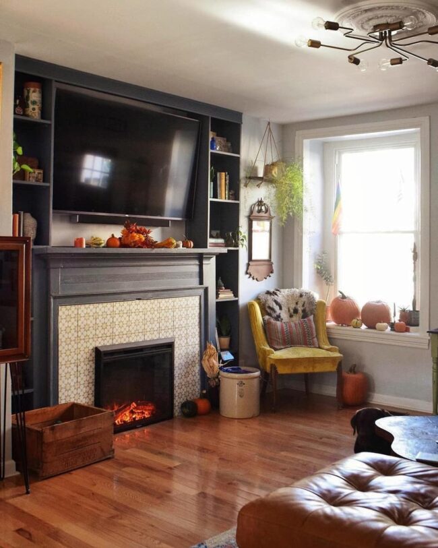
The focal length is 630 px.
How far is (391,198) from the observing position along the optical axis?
5.82 metres

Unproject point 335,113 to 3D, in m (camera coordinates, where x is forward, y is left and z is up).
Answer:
(5.61, -1.04, 1.42)

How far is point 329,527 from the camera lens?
2.06 m

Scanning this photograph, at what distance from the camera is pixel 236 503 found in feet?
10.9

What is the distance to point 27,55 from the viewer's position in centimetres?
398

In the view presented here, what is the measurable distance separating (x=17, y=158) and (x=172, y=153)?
1.37 m

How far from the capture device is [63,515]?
10.3 feet

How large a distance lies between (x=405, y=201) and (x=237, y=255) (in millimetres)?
1607

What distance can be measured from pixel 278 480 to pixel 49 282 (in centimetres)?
192

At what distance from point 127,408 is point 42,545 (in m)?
1.88

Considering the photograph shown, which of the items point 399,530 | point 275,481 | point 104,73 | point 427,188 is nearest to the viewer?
point 399,530

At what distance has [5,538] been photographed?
113 inches

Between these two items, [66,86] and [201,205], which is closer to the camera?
[66,86]

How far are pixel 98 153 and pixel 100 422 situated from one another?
6.14 ft

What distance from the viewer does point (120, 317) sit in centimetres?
463

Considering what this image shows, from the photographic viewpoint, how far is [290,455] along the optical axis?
409 cm

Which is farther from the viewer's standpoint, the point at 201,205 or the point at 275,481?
the point at 201,205

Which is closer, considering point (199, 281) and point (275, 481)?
point (275, 481)

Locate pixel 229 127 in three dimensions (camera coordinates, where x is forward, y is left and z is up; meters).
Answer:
(5.68, -0.09, 1.32)

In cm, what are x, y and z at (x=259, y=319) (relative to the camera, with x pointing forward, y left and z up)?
(553, -35, -40)

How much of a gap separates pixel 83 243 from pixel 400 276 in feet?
9.64

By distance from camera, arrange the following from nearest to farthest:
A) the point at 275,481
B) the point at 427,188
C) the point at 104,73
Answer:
the point at 275,481 < the point at 104,73 < the point at 427,188

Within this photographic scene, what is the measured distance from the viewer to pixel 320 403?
5.54 meters
